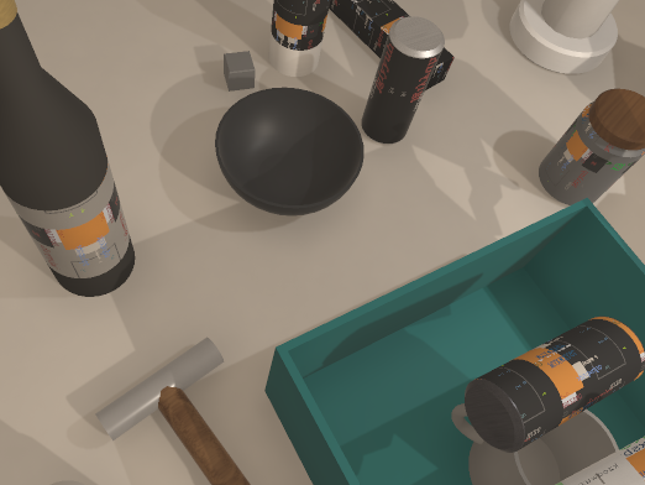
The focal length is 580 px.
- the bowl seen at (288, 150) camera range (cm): 63.4
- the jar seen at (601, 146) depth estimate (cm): 57.8
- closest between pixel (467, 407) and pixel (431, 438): pixel (467, 407)
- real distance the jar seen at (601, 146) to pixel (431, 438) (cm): 32.0
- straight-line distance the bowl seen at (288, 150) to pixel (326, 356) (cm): 24.6
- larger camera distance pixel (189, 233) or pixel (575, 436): pixel (189, 233)
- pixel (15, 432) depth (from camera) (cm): 45.9
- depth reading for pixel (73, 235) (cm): 43.0
